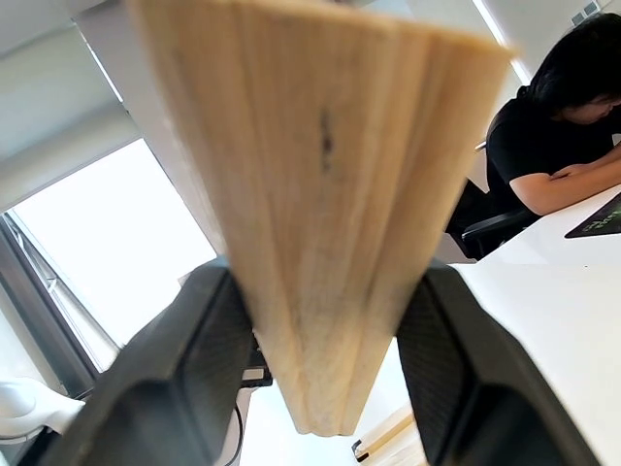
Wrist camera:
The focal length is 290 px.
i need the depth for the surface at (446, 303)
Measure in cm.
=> 6.4 cm, roughly.
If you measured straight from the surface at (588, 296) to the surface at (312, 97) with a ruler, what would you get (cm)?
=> Around 55.8 cm, point to point.
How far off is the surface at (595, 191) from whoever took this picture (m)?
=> I'd say 0.778 m.
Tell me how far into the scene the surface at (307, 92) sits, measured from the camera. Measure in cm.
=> I'd say 4.7 cm.
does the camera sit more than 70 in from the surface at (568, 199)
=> No
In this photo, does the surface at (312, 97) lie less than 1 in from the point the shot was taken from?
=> No
